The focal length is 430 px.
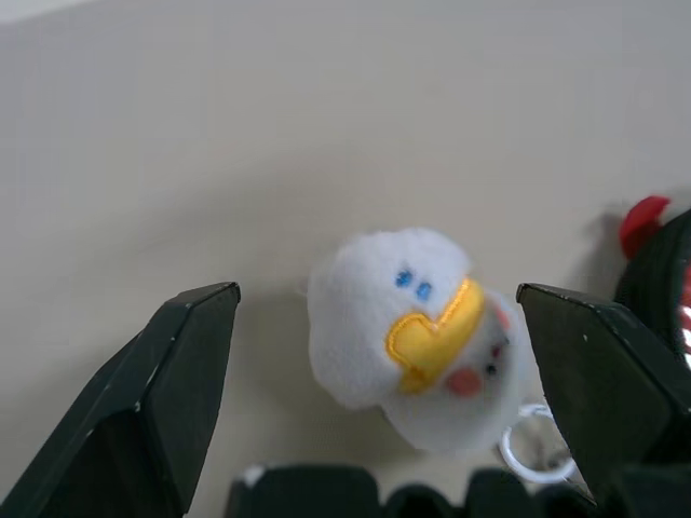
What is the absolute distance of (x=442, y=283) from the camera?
0.114 meters

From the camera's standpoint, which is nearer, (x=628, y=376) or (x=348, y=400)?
(x=628, y=376)

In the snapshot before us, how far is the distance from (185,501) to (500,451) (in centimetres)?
9.4

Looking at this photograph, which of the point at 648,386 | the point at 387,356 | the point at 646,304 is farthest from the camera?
the point at 646,304

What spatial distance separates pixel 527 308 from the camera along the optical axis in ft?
0.341

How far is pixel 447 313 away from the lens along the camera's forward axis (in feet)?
0.363

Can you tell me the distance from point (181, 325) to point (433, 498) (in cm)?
4.7

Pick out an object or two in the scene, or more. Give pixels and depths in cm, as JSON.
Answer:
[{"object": "white plush charm", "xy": [415, 334], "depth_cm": 10.8}]

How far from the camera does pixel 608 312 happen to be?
7.6 centimetres

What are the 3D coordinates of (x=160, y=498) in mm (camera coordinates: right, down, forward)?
(-28, 36, 65)

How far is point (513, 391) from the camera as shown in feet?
0.359

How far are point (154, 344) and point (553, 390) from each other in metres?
0.077

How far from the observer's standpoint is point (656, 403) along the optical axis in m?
0.061

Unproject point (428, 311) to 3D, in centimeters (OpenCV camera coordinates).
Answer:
(2.1, 1.2, 11.0)

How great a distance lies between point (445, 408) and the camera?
10.9 centimetres

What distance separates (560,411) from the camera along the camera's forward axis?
0.273 feet

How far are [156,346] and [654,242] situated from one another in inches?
6.82

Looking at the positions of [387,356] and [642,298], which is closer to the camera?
[387,356]
